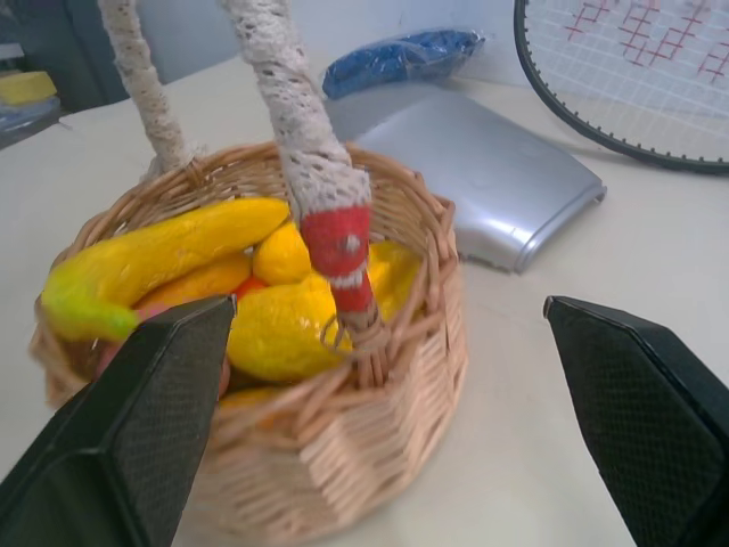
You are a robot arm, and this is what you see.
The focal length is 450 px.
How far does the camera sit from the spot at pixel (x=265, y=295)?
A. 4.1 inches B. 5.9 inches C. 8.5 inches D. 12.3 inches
C.
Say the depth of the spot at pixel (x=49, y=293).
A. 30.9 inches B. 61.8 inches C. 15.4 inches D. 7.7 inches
D.
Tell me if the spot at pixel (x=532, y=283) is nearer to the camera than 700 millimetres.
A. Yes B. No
A.
